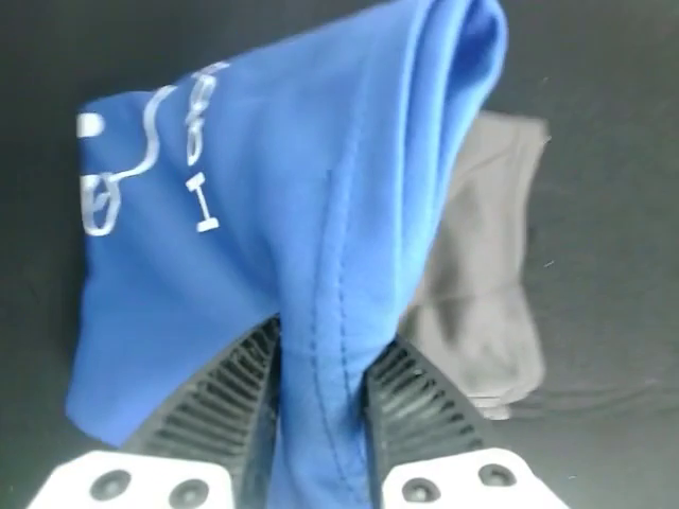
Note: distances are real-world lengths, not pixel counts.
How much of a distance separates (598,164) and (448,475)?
0.26 metres

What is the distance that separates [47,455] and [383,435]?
21.9 centimetres

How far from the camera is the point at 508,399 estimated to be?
236 mm

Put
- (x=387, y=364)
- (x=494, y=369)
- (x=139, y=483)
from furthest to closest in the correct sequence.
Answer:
(x=494, y=369) > (x=387, y=364) > (x=139, y=483)

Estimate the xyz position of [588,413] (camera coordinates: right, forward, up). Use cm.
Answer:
(14.1, 26.9, -9.2)

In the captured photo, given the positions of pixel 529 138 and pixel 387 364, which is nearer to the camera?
pixel 387 364

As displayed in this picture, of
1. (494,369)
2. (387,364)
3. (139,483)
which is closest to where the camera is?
(139,483)

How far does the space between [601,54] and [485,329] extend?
0.18m

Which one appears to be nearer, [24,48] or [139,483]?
[139,483]

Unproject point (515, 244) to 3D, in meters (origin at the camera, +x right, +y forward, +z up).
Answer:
(0.096, 0.256, 0.002)

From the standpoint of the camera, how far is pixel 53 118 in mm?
242

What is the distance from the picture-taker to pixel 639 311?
277 mm

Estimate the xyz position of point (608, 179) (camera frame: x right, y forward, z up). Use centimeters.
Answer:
(15.8, 27.9, 3.9)

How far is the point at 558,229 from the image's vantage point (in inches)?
10.77

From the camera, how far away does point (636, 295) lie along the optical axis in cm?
27.7

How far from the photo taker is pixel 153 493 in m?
0.07

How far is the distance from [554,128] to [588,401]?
0.15m

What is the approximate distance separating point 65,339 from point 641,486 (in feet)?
1.05

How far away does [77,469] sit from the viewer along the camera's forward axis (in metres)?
0.07

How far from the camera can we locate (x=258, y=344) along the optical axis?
0.11 meters

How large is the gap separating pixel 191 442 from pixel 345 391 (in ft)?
0.11

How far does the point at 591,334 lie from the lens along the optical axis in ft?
0.89
